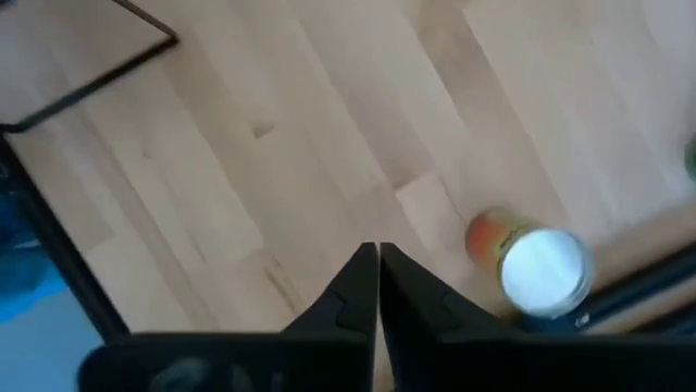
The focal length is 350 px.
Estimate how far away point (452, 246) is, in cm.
35.9
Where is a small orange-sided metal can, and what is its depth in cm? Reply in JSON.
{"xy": [533, 256], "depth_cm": 27.2}
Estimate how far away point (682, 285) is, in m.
0.344
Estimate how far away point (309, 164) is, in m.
0.360
